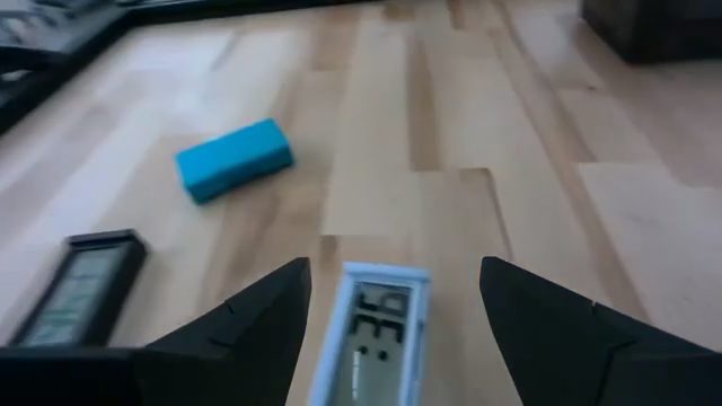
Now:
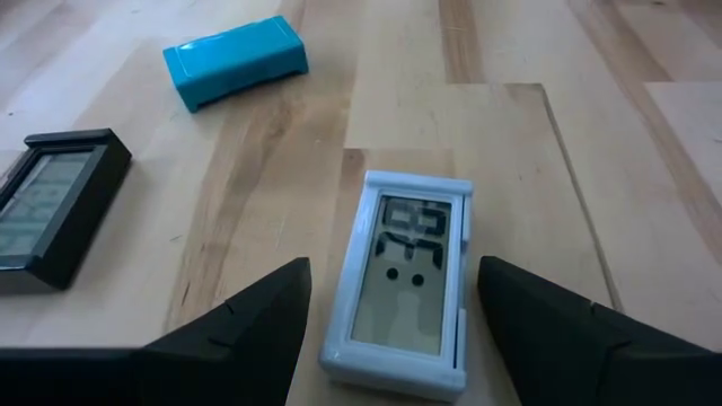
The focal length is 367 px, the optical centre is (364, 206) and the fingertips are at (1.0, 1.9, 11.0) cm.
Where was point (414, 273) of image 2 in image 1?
[380, 350]
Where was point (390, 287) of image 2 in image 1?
[361, 362]
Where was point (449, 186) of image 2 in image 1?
[411, 274]
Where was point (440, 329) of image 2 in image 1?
[398, 399]
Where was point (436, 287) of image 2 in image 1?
[397, 361]
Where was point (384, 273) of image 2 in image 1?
[356, 350]
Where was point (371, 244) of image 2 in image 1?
[347, 325]
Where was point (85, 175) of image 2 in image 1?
[112, 269]
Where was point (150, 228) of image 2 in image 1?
[163, 312]
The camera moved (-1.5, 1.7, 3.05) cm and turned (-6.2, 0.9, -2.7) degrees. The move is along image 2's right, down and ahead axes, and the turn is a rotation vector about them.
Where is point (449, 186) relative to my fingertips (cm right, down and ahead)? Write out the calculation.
Same point in image 1: (411, 274)
Lens distortion: small
Without the rotation = (411, 274) rotated by (6.2, -0.9, 2.7) degrees = (402, 235)
Disparity in y = 235 − 186 = 49 px
Pixels from centre = 235 − 206 = 29 px
Depth = (focal length × move down − pixels from centre × move ahead) ÷ disparity = (367 × 1.7 − 29 × 3.05) ÷ 49 = (623.9 − 88.45) ÷ 49 = 535.45 ÷ 49 = 10.9 cm
Right of the camera = (x − centre x) × depth ÷ focal length = (449 − 364) × 10.9 ÷ 367 = 2.5 cm
Down from the camera = (y − centre y) × depth ÷ focal length = (186 − 206) × 10.9 ÷ 367 = -0.6 cm
From the fingertips = (right, down, depth) − fingertips = (2.5, -0.6, 10.9) − (1.0, 1.9, 11.0) = (1.5, -2.5, -0.1) cm
Between the fingers? no
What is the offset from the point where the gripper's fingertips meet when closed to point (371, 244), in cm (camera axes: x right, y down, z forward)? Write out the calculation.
Same point in image 1: (347, 325)
Lens distortion: small
Without the rotation = (347, 325) rotated by (6.2, -0.9, 2.7) degrees = (337, 282)
Disparity in y = 282 − 244 = 38 px
Pixels from centre = 282 − 206 = 76 px
Depth = (focal length × move down − pixels from centre × move ahead) ÷ disparity = (367 × 1.7 − 76 × 3.05) ÷ 38 = (623.9 − 231.8) ÷ 38 = 392.1 ÷ 38 = 10.3 cm
Right of the camera = (x − centre x) × depth ÷ focal length = (371 − 364) × 10.3 ÷ 367 = 0.2 cm
Down from the camera = (y − centre y) × depth ÷ focal length = (244 − 206) × 10.3 ÷ 367 = 1.1 cm
From the fingertips = (right, down, depth) − fingertips = (0.2, 1.1, 10.3) − (1.0, 1.9, 11.0) = (-0.8, -0.8, -0.7) cm
Between the fingers? maybe
